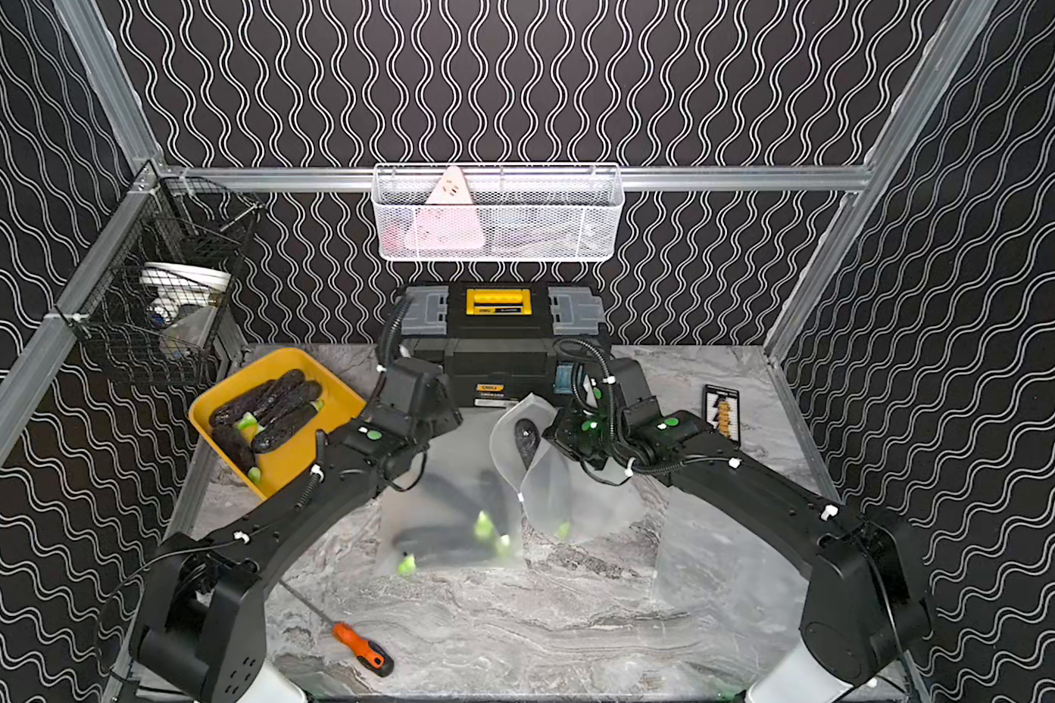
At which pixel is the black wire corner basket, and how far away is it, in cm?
(157, 296), 88.5 cm
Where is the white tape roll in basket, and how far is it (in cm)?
(172, 284), 80.5 cm
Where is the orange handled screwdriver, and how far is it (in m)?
(369, 654), 0.810 m
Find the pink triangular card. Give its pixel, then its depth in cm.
(449, 220), 88.3 cm
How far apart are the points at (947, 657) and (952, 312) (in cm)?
72.3
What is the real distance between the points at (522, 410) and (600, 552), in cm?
27.6
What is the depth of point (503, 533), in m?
0.93
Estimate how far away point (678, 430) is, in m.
0.64
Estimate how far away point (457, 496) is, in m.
0.97
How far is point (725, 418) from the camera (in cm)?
108.9
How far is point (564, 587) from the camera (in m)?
0.90
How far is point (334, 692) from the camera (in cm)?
80.6
